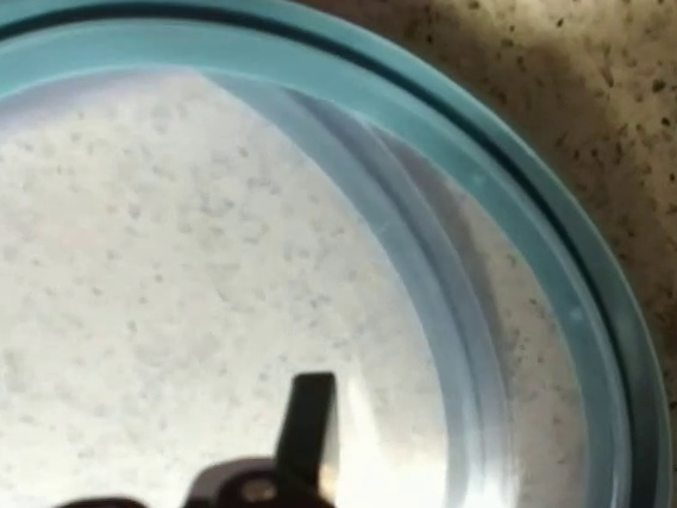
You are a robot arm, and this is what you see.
What depth would a depth sensor at the camera report for the surface at (664, 503) (mm)? ~232 millimetres.
Depth reading at the surface at (344, 240) (mm)? ~242 millimetres.
please estimate depth for the surface at (64, 394)
Report lengths in mm. ~258 millimetres.
depth of the surface at (112, 193)
Report lengths in mm. ~242 millimetres.
Compute the depth of the surface at (38, 54) in camera coordinates. Report lengths in mm. ~220 millimetres.
